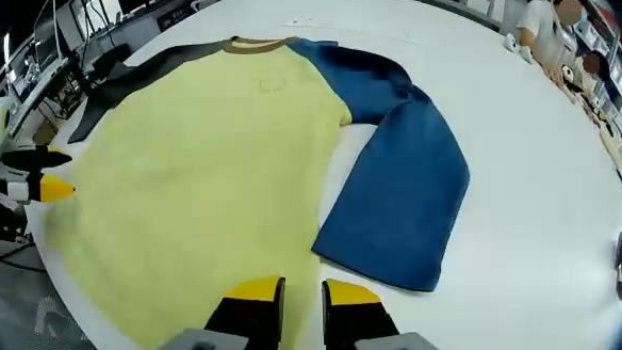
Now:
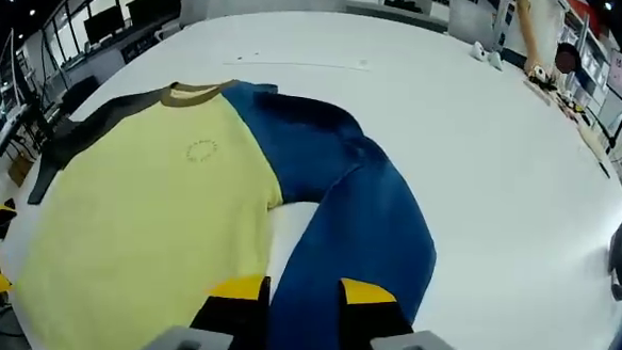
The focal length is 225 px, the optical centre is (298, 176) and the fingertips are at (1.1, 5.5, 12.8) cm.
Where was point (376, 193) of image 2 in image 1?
[423, 124]
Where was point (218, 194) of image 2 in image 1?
[292, 115]
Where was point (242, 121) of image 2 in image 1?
[310, 64]
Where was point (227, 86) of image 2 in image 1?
[290, 41]
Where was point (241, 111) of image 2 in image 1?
[308, 57]
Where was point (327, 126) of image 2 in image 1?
[383, 74]
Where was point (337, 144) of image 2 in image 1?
[391, 88]
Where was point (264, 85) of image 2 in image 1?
[325, 42]
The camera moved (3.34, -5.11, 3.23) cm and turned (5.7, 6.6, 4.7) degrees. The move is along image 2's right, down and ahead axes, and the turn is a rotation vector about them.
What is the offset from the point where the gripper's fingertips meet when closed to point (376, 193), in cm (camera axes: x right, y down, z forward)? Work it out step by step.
Match in image 1: (423, 124)
Lens distortion: too large to triangulate
Estimated depth ≈ 16.5 cm
Right of the camera ≈ 6.0 cm
Down from the camera ≈ 1.3 cm
From the fingertips = (right, down, depth) - fingertips = (6.0, 1.3, 16.5) - (1.1, 5.5, 12.8) = (4.9, -4.2, 3.7) cm
Between the fingers? no
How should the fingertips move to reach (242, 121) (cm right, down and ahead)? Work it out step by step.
Match in image 1: (310, 64)
Lens distortion: too large to triangulate
Estimated depth ≈ 22.8 cm
Right of the camera ≈ -5.9 cm
Down from the camera ≈ -5.8 cm
From the fingertips = (right, down, depth) - fingertips = (-5.9, -5.8, 22.8) - (1.1, 5.5, 12.8) = (-7.0, -11.3, 10.0) cm
Between the fingers? no
